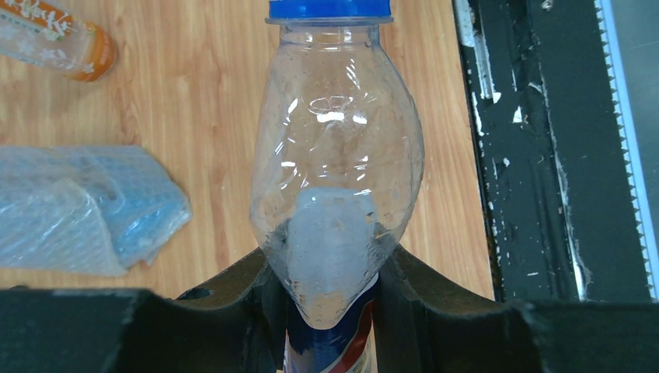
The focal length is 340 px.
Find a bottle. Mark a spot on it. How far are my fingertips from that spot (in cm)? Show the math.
Where the fingertips would meet: pixel (332, 229), depth ≈ 14.9 cm
Bottle: pixel (337, 172), depth ≈ 8.0 cm
Ahead = object depth − fingertip depth = 8.0 − 14.9 = -6.9 cm
Right of the fingertips ≈ 0.2 cm
Down from the fingertips ≈ -2.1 cm
Distance = √(ahead² + right² + down²) = √((-6.9)² + 0.2² + (-2.1)²) = 7.2 cm
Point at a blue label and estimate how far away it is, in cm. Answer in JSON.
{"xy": [323, 351], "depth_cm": 10.1}
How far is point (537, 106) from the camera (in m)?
0.307
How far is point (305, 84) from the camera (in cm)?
7.9
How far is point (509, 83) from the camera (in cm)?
31.2
